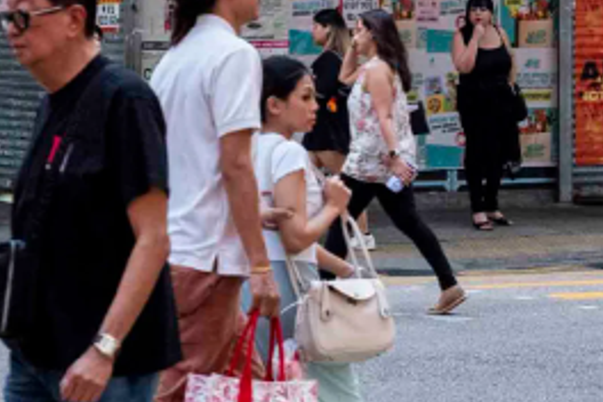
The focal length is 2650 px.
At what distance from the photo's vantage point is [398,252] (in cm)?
1893

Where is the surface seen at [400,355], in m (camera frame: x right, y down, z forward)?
(0.49, 0.75, 12.96)

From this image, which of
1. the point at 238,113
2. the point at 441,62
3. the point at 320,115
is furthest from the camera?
the point at 441,62

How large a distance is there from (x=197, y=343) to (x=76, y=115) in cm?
133

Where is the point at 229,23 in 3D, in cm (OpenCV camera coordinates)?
(-20, -49, 735)

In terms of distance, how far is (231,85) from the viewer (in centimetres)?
705

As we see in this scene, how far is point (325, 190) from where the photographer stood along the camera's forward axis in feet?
26.3

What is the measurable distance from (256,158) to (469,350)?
550 cm

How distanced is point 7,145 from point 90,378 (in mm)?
15948

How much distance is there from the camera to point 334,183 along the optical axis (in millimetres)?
7867

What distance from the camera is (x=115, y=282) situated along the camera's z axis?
6063mm

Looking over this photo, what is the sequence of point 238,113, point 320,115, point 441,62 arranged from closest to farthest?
point 238,113
point 320,115
point 441,62

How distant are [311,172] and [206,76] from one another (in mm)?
1074

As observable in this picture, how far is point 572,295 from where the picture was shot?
15780 mm

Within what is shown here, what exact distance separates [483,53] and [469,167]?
2.90ft

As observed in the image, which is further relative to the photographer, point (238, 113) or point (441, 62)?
point (441, 62)

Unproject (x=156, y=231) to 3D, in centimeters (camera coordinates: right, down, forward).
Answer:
(-33, 7, 595)

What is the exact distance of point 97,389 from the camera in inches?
231

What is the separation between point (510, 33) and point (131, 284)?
15992mm

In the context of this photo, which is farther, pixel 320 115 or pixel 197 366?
pixel 320 115

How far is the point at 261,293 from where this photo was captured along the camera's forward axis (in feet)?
23.4

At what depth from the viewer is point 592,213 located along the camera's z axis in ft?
70.2

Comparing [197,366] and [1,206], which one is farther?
[1,206]
